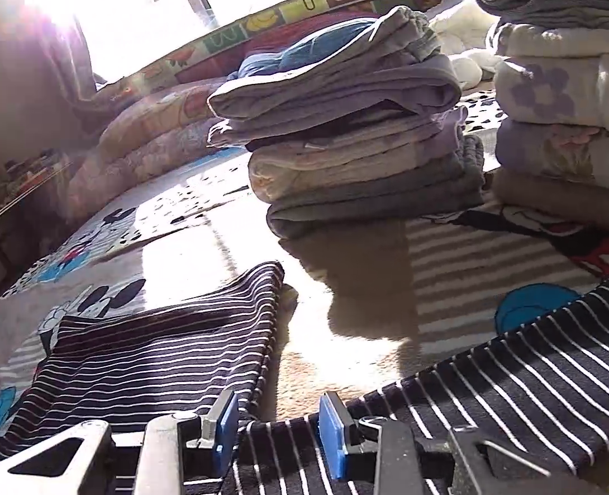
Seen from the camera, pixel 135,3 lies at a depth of 156.7 cm.
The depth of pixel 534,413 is 18.1 cm.
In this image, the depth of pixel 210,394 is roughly 29.2 cm.
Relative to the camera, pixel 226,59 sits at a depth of 158.5 cm.
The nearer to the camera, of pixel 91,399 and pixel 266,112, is pixel 91,399.
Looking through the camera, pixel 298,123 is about 43.0 cm away.
